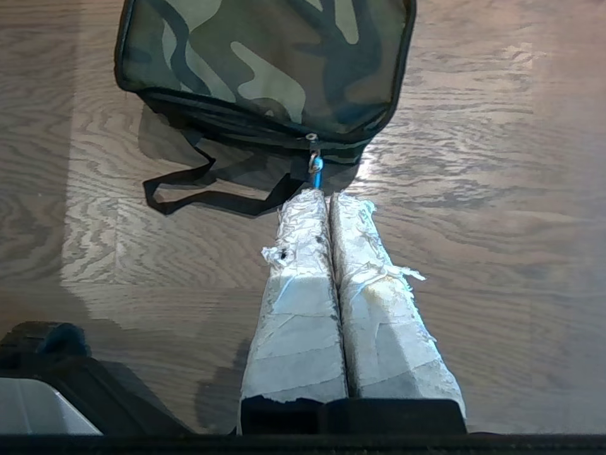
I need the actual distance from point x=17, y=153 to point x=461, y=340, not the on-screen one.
about 28.0 in
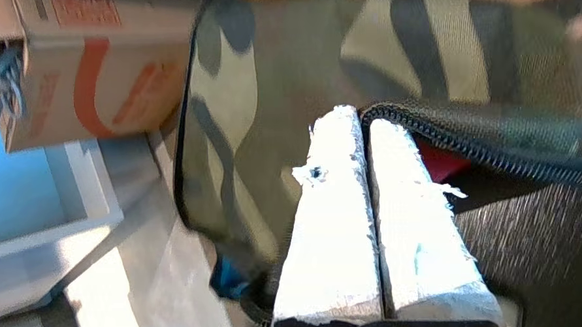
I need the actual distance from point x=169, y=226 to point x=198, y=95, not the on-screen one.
about 23.7 in
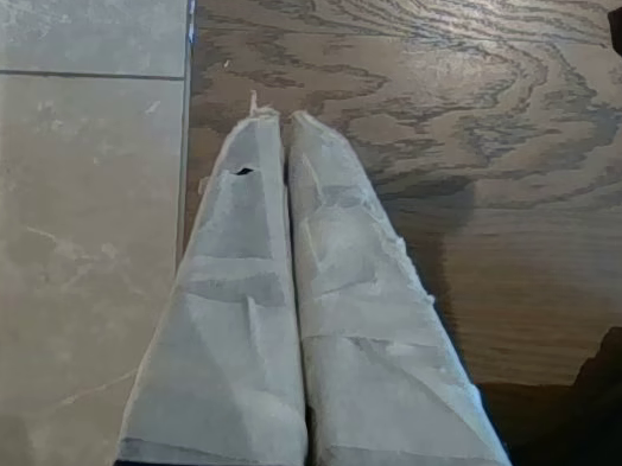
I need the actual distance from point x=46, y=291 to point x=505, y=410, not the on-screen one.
about 14.5 in
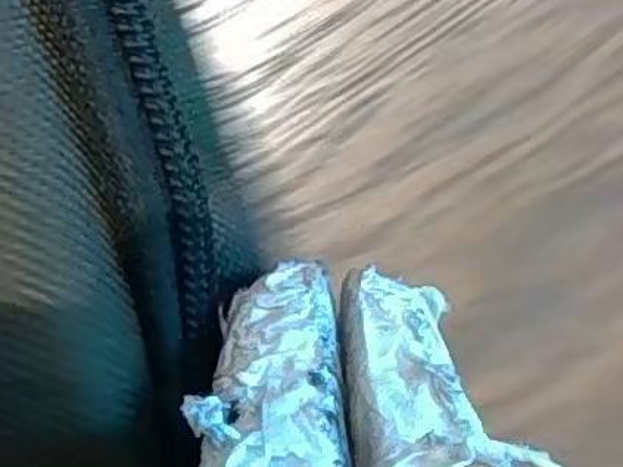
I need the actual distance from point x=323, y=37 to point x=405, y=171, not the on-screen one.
about 1.6 in
